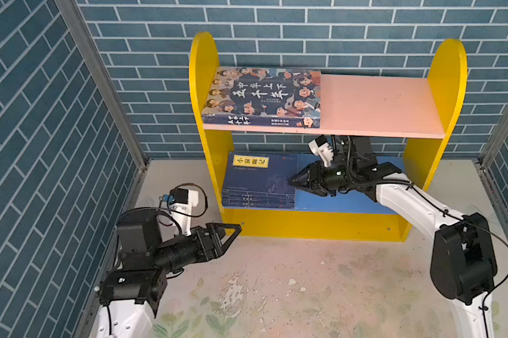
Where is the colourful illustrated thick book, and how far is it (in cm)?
(248, 96), 75.7 cm
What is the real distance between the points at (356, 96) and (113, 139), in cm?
78.2
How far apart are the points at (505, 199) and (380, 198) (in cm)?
68.4
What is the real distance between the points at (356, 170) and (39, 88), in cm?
72.3
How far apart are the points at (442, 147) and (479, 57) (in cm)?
41.6
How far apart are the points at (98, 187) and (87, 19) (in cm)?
44.1
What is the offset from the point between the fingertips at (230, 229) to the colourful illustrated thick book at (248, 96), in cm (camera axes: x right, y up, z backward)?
3.6, 27.9, 0.3
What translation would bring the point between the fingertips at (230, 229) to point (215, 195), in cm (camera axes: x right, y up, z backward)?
-6.8, 7.0, -15.3
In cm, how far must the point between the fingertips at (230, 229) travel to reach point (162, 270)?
19.0
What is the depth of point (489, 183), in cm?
124.3
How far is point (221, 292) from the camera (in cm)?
94.0
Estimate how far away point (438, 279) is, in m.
0.616
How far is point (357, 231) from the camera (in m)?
1.048
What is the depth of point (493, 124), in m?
1.189
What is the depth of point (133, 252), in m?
0.580
